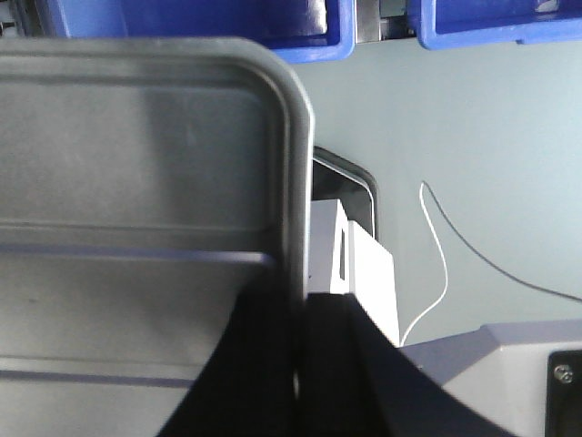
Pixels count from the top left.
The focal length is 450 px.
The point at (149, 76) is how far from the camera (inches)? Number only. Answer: 4.3
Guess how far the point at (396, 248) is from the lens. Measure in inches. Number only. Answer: 44.4
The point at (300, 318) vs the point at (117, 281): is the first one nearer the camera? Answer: Yes
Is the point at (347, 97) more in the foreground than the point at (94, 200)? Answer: No
